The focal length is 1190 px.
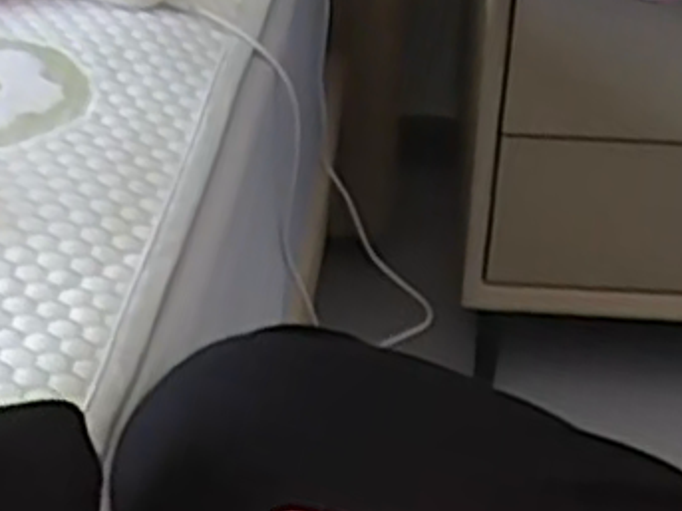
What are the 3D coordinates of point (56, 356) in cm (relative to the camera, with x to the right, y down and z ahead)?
(-10.5, 3.7, 44.6)

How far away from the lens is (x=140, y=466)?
1.297ft

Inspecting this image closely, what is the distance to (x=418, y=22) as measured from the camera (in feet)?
3.967

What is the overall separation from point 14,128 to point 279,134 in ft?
0.572

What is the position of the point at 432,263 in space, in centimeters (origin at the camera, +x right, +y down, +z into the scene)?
(11.1, 1.0, 145.0)

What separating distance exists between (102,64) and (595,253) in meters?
0.504

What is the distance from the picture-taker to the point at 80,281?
0.482 metres

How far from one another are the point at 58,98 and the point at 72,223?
0.325ft

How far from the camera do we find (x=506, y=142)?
0.924 meters

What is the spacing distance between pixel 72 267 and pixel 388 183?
92.3 centimetres

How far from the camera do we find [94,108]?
0.581 m

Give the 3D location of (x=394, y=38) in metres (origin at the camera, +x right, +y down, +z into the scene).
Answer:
(0.055, -0.223, 1.224)

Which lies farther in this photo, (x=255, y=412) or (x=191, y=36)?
(x=191, y=36)

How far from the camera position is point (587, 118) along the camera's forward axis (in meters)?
0.885

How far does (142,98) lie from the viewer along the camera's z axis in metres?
0.590

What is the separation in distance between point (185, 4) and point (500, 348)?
1.550 feet

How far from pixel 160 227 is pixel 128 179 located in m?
0.035

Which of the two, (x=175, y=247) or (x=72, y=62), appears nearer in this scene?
(x=175, y=247)

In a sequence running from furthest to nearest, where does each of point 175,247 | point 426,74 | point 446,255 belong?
1. point 446,255
2. point 426,74
3. point 175,247

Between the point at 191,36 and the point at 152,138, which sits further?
the point at 191,36

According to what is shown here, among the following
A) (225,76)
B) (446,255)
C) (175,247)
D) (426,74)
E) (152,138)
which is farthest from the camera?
(446,255)

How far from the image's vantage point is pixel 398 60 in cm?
125.7

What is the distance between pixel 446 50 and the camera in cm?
124.6
